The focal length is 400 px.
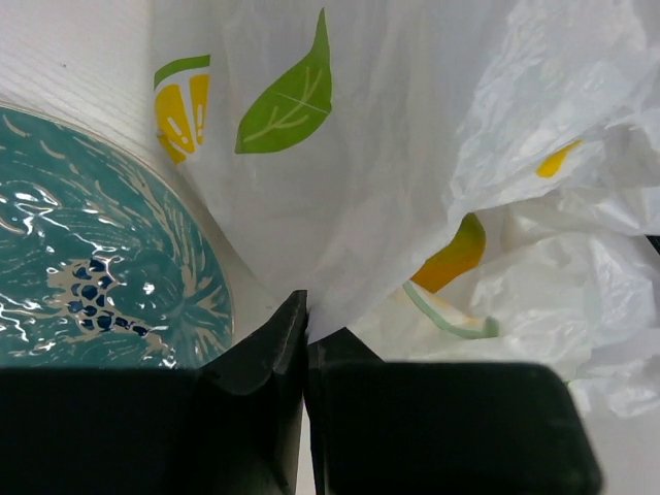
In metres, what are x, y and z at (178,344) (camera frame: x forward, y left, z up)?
(0.212, 0.078, -0.048)

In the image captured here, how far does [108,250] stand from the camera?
19.4 centimetres

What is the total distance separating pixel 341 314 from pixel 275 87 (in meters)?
0.14

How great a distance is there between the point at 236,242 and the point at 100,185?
71 millimetres

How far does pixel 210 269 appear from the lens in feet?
0.70

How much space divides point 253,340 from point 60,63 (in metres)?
0.18

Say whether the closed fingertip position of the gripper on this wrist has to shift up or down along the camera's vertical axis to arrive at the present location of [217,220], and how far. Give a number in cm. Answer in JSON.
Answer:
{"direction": "up", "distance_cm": 3.5}

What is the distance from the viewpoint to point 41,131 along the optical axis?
0.564ft

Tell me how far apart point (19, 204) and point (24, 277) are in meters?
0.03

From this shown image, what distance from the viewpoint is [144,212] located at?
19.8 cm

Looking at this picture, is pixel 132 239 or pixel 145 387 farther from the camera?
pixel 132 239

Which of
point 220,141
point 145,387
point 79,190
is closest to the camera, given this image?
point 145,387

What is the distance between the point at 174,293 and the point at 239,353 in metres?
0.14

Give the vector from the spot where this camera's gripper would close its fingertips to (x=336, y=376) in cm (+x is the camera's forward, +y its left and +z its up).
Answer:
(-11.5, -0.6, 0.6)

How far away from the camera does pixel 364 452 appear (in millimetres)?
30

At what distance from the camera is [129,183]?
192 mm

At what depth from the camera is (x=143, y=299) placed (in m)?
0.20

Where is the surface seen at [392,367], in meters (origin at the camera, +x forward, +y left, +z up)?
(0.035, -0.006, -0.010)

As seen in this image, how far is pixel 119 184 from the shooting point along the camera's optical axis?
0.19m

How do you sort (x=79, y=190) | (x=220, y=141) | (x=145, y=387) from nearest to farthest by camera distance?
(x=145, y=387) → (x=79, y=190) → (x=220, y=141)

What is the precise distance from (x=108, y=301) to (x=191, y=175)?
76 millimetres

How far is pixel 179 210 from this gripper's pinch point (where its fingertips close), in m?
0.10

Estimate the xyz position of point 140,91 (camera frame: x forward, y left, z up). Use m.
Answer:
(0.208, 0.096, 0.084)

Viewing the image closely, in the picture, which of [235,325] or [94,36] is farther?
[235,325]

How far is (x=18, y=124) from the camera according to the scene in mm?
168

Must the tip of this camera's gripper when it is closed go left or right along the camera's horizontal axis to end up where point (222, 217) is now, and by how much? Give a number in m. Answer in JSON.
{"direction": "left", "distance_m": 0.051}
